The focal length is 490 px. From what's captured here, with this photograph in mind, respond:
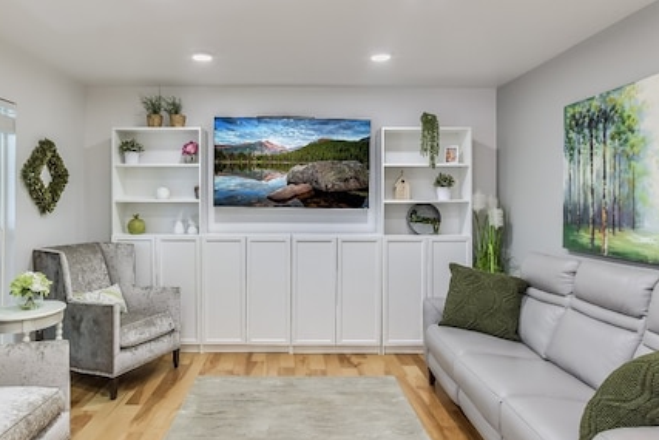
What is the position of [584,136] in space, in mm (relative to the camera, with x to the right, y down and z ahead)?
(1647, -550, 3326)

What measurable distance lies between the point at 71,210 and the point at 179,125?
1.22 metres

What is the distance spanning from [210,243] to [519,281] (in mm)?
2475

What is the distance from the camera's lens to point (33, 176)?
3482mm

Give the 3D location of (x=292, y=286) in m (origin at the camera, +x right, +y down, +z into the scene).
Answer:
(-0.34, 0.58, 4.37)

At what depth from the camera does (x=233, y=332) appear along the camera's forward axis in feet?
14.3

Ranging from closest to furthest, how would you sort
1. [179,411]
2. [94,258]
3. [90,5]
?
[90,5]
[179,411]
[94,258]

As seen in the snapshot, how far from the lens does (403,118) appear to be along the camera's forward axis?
186 inches

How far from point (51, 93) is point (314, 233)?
2511 mm

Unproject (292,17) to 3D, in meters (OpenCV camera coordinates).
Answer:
(-0.22, -1.16, 2.76)

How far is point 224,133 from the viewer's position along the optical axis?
4.45 m

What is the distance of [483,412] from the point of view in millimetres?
2635

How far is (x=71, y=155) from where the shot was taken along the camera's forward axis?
13.8 feet

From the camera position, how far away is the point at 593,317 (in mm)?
2819

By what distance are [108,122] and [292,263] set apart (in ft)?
7.22

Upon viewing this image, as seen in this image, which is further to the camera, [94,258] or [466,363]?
[94,258]

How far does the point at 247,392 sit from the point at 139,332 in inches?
35.0

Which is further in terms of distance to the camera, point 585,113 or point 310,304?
point 310,304

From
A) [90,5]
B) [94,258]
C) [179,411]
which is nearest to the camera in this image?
[90,5]

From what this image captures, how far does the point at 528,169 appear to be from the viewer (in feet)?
13.8

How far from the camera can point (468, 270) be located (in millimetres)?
3650

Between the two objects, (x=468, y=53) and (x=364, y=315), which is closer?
(x=468, y=53)

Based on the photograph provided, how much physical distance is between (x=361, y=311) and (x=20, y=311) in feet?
8.70
